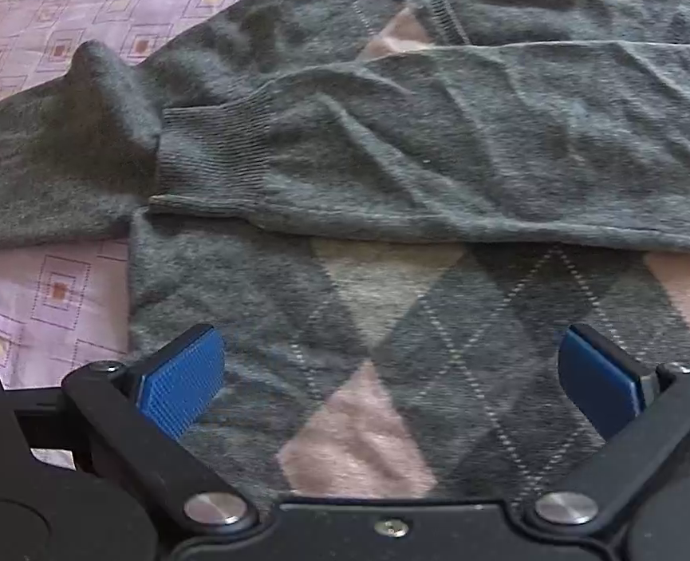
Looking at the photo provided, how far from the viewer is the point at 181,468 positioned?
7.0 cm

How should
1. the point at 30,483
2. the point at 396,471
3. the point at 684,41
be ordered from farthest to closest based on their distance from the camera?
the point at 684,41 > the point at 396,471 > the point at 30,483

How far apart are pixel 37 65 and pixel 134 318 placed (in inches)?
9.73

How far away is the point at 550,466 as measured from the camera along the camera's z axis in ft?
0.745

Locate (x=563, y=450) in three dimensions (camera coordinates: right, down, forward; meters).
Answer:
(0.088, 0.072, 0.228)

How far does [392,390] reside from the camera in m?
0.253

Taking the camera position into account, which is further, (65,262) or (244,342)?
(65,262)

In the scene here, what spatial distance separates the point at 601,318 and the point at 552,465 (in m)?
0.067

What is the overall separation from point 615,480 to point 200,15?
15.40 inches

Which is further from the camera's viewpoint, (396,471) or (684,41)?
(684,41)

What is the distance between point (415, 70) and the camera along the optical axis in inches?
11.61

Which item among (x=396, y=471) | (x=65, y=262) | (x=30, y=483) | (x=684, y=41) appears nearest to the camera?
(x=30, y=483)

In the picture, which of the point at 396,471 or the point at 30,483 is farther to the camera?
the point at 396,471

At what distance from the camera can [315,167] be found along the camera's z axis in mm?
296

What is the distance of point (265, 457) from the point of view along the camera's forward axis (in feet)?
0.843

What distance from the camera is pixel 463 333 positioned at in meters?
0.254

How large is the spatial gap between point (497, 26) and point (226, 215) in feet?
0.590

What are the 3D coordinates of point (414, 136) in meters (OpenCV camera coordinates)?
(0.033, -0.070, 0.283)

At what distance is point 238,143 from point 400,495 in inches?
7.70

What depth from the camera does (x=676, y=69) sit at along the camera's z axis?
26.4 cm

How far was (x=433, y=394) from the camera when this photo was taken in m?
0.249

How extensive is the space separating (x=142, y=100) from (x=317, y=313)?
17.9 cm

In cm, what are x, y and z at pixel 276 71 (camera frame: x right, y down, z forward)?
(-4.1, -11.9, 32.8)
